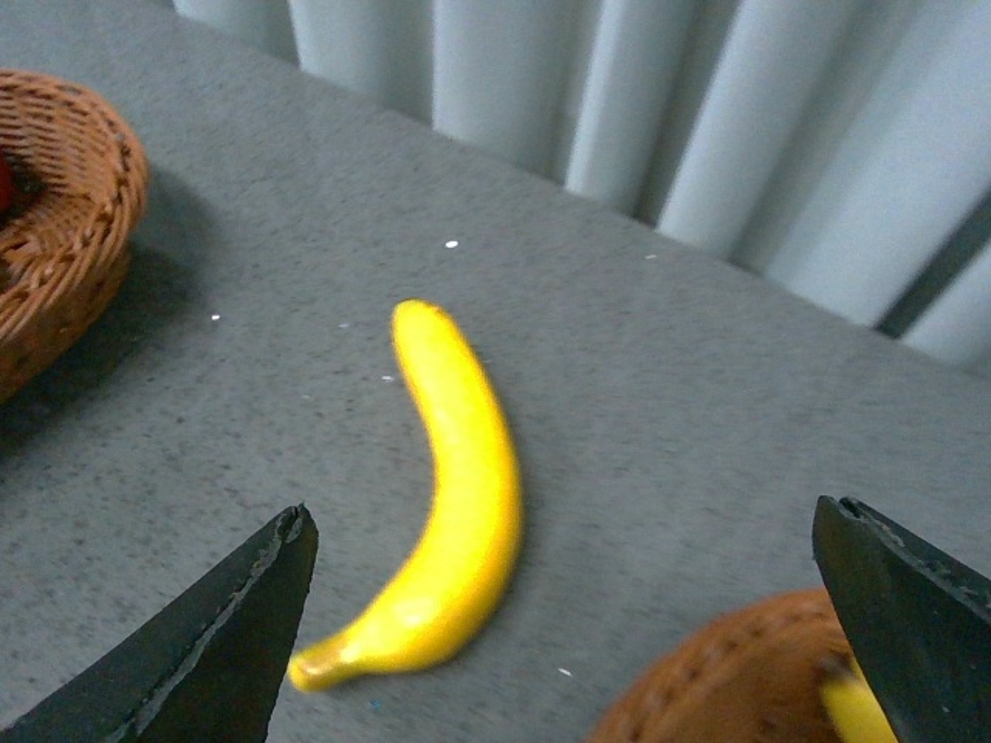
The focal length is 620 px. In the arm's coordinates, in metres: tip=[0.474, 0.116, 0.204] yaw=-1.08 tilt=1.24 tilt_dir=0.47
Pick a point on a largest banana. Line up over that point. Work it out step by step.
Largest banana: pixel (452, 579)
Spot straight below the gripper: (478, 741)
Error right in the picture: about -0.013 m
Error up in the picture: about 0.047 m
Picture right, in the arm's axes = (cos(yaw), sin(yaw)) = (cos(-1.08), sin(-1.08)) = (0.471, -0.882)
Picture up, in the arm's axes = (-sin(yaw), cos(yaw)) = (0.882, 0.471)
Move = error right * picture right + error up * picture up = -0.013 * (0.471, -0.882) + 0.047 * (0.882, 0.471) = (0.035, 0.034) m
Target = tip + move = (0.474, 0.116) + (0.035, 0.034) = (0.509, 0.150) m
Length of the move = sqrt(0.035^2 + 0.034^2) = 0.049 m
Lined up already (within 0.02 m)? 0.049 >= 0.02, so no
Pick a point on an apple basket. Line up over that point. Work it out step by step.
Apple basket: pixel (42, 274)
Spot straight below the gripper: (478, 741)
Error right in the picture: about -0.209 m
Error up in the picture: about 0.169 m
Picture right, in the arm's axes = (cos(yaw), sin(yaw)) = (cos(-1.08), sin(-1.08)) = (0.471, -0.882)
Picture up, in the arm's axes = (-sin(yaw), cos(yaw)) = (0.882, 0.471)
Move = error right * picture right + error up * picture up = -0.209 * (0.471, -0.882) + 0.169 * (0.882, 0.471) = (0.051, 0.264) m
Target = tip + move = (0.474, 0.116) + (0.051, 0.264) = (0.525, 0.380) m
Length of the move = sqrt(0.051^2 + 0.264^2) = 0.269 m
Lined up already (within 0.02 m)? 0.269 >= 0.02, so no
